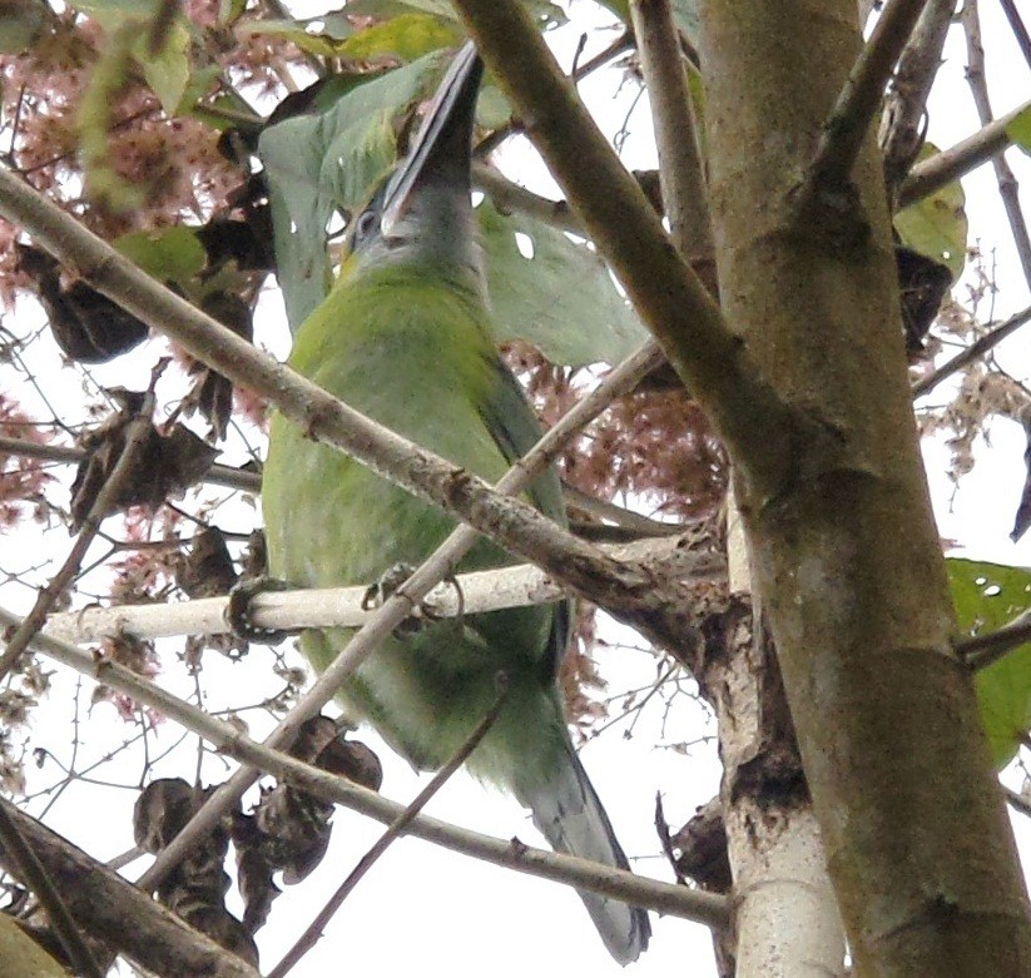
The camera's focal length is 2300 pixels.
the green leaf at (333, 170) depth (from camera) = 71.8 centimeters
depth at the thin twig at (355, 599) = 63.2 centimeters
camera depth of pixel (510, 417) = 88.1 centimeters
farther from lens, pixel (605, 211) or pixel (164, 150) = pixel (164, 150)
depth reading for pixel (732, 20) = 46.1 centimeters
